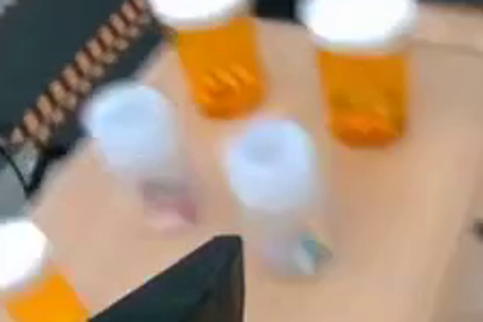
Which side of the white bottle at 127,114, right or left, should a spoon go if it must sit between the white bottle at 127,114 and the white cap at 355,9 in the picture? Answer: Right.
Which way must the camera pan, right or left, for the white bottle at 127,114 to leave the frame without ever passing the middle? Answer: Right.
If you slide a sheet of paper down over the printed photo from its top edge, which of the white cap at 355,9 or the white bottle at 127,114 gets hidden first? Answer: The white cap.
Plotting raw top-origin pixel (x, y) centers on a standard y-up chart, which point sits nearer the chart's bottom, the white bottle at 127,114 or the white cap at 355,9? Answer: The white cap.
